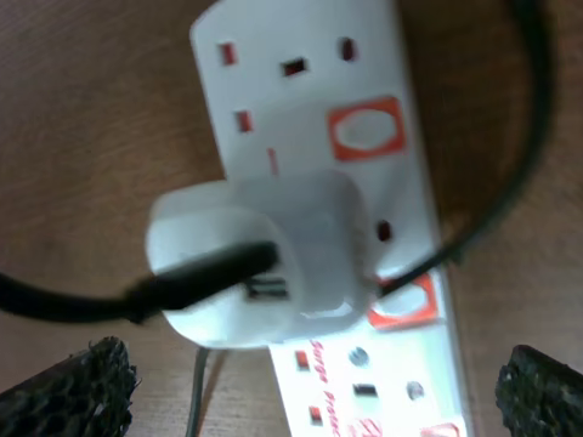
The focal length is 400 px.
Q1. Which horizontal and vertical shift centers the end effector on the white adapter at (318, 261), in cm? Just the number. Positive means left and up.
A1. (0.0, 2.2)

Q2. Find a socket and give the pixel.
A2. (349, 134)

